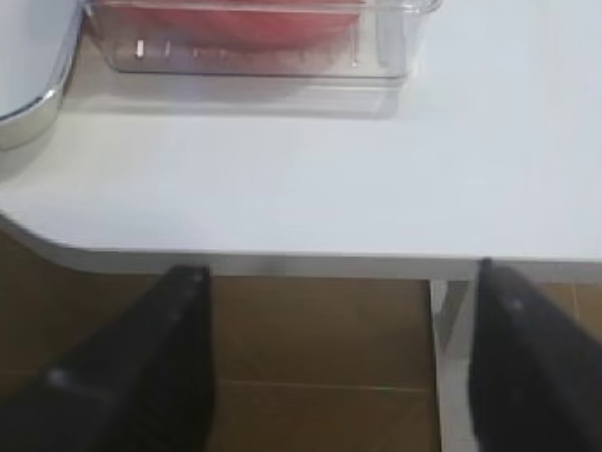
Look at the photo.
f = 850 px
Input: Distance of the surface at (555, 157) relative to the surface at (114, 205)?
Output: around 6.5in
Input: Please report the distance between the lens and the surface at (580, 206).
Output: around 12.2in
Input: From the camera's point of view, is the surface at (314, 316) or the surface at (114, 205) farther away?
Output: the surface at (314, 316)
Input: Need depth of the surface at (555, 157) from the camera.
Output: around 12.7in
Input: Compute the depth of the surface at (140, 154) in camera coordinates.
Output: around 12.5in
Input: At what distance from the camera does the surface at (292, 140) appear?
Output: around 12.7in
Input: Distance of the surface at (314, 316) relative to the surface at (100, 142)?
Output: around 34.6in
